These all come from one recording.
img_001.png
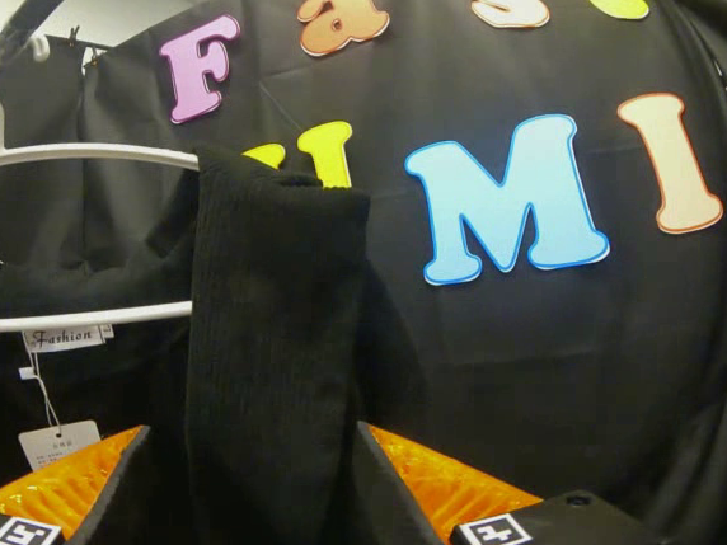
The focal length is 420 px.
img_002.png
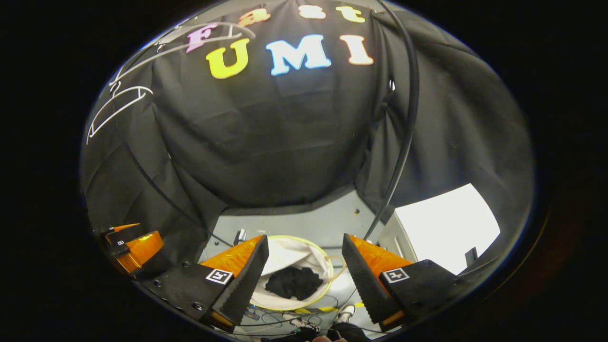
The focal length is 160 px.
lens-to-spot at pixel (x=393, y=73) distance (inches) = 24
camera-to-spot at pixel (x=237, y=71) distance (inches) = 25
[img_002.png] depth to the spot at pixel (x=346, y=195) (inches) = 48
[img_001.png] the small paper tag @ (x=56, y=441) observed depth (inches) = 7
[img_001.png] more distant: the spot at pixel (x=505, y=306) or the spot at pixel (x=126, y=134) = spot at pixel (x=126, y=134)
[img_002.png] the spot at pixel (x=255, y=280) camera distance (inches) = 3
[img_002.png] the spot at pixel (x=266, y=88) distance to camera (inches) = 28
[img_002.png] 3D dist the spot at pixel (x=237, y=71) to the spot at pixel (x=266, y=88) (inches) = 9
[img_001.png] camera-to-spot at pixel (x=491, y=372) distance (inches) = 29
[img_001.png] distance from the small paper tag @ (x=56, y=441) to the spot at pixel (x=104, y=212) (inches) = 41
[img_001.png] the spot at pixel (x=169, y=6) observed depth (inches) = 92
